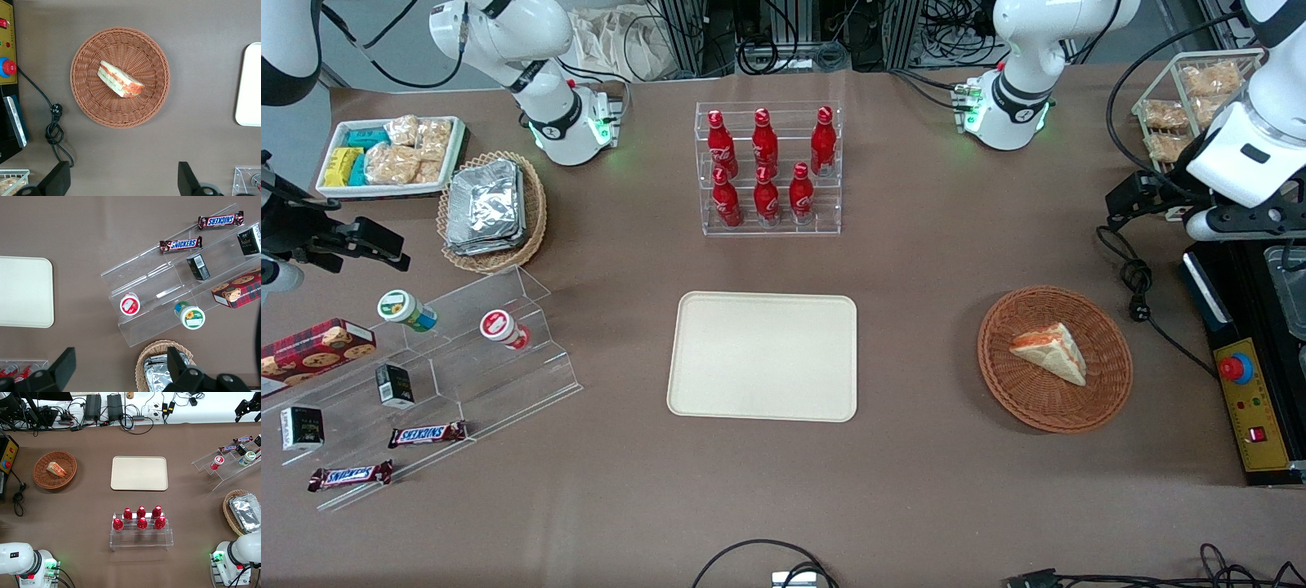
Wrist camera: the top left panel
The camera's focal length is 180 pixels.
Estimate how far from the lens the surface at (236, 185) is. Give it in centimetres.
62.1 centimetres

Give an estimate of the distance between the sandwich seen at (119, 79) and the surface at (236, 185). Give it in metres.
0.557 metres

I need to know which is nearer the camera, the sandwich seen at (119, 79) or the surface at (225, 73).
the sandwich seen at (119, 79)

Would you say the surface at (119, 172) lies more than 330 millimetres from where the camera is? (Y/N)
Y

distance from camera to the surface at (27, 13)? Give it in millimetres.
589 millimetres

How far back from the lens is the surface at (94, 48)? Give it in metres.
0.561 metres

